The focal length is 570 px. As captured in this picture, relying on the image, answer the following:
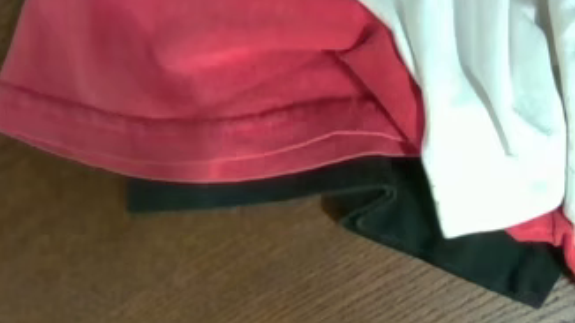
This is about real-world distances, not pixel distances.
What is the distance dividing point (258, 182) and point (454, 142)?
6.6 cm

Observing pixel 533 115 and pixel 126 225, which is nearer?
pixel 533 115

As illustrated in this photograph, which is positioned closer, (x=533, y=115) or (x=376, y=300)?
(x=533, y=115)

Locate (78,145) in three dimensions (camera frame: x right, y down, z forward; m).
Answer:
(-0.073, -0.005, 0.202)

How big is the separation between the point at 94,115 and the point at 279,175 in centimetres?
6.9

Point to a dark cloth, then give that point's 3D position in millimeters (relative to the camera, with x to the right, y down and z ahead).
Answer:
(470, 240), at (64, 28, 198)

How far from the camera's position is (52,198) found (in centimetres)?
20.6

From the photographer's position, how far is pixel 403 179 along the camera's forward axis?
0.646ft

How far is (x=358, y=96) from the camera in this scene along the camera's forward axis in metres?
0.20

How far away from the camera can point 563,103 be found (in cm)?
17.8

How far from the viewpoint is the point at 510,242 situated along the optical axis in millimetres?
197

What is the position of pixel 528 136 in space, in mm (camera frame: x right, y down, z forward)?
(75, -7, 179)

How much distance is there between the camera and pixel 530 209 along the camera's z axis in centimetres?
18.6

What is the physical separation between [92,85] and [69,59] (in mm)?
12

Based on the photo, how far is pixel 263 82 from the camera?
0.20 meters

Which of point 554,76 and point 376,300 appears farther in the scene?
point 376,300

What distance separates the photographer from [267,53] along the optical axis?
0.20 meters

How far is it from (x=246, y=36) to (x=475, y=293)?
0.12 meters
